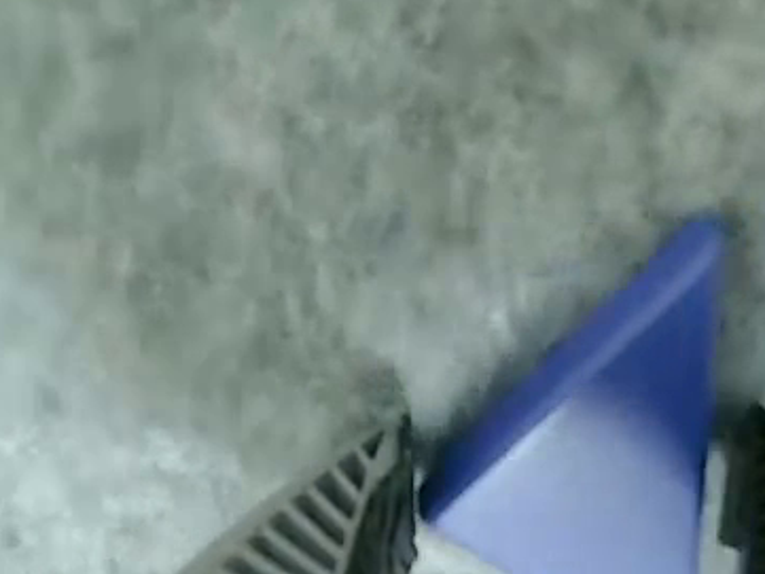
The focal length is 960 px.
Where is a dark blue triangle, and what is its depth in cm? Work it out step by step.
Location: (596, 473)
Endpoints: (478, 422), (710, 442)
Size in the image = √((710 − 478)² + (442 − 422)²) = 233 px
Actual size ≈ 3.2 cm
Depth = focal length × actual size / size in the image = 960 × 3.2 / 233 = 13.2 cm
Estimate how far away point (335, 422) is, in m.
0.138
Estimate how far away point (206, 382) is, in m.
0.133
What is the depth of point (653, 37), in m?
0.115
